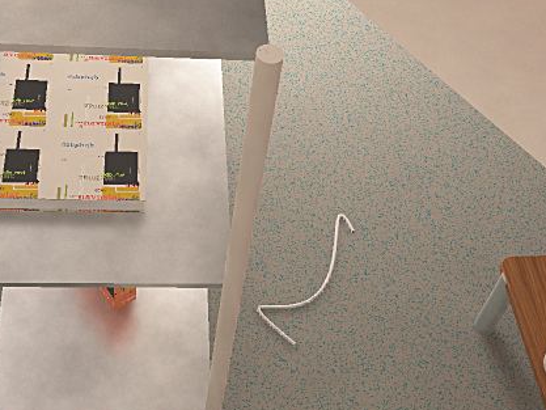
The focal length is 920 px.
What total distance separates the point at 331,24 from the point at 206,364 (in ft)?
1.82

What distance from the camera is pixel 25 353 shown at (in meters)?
0.90

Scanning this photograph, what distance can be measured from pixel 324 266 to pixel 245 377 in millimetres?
164

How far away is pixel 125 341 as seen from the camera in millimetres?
919

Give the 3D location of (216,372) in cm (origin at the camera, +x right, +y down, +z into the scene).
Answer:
(-4.9, 14.4, 79.2)

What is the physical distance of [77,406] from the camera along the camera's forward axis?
34.26 inches

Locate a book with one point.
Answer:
(68,135)

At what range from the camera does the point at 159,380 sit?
89.7cm

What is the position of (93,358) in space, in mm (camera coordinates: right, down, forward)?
(-177, 151, 903)

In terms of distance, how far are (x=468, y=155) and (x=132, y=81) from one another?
50.7 cm

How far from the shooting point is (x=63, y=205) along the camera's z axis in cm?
71.4

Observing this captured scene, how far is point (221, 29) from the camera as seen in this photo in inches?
20.44

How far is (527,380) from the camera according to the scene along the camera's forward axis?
3.132ft

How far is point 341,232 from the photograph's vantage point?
1.04m
